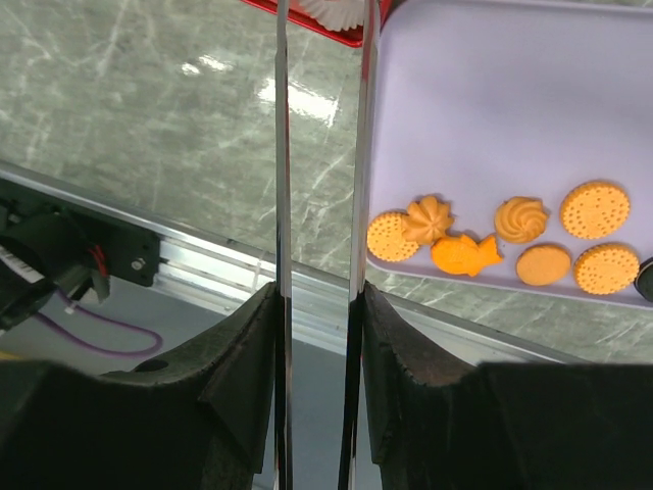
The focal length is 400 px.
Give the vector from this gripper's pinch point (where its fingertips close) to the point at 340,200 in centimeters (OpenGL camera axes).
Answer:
(1.1, 5.6, -20.7)

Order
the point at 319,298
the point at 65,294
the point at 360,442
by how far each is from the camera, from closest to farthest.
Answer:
the point at 319,298 < the point at 65,294 < the point at 360,442

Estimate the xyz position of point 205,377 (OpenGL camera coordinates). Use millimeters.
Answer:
(-22, -23, -68)

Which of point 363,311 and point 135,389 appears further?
point 363,311

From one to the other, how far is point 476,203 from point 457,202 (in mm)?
16

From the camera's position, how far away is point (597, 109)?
28.3 centimetres

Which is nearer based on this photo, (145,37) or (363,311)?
(363,311)

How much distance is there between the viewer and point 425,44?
280mm

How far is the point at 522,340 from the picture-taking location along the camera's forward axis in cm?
40.4

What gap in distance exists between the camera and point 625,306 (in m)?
0.364

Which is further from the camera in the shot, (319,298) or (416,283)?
(319,298)

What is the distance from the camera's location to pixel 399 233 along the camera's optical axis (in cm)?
34.6

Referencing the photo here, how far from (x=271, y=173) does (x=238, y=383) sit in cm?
28.7

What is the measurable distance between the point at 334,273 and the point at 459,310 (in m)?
0.130

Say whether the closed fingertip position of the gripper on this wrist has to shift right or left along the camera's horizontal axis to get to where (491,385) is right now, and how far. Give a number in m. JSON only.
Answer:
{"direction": "right", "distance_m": 0.018}

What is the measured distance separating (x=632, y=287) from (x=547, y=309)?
0.071 m

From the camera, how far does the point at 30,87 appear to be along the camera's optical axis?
348 mm

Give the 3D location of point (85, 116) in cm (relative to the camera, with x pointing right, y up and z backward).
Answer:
(-22.2, 11.2, -35.4)

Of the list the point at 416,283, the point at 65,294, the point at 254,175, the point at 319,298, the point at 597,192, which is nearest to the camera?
the point at 597,192

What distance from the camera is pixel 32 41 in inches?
12.87

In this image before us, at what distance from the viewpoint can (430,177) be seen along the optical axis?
328mm

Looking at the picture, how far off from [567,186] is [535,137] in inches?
1.97

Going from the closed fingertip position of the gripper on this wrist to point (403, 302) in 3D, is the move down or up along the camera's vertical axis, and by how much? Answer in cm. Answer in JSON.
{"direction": "down", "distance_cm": 4.1}

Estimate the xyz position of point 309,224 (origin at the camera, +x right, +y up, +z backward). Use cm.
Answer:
(-2.3, 1.7, -37.3)

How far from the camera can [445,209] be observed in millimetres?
331

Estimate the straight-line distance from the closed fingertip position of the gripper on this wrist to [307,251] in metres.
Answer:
0.241

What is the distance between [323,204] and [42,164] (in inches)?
11.05
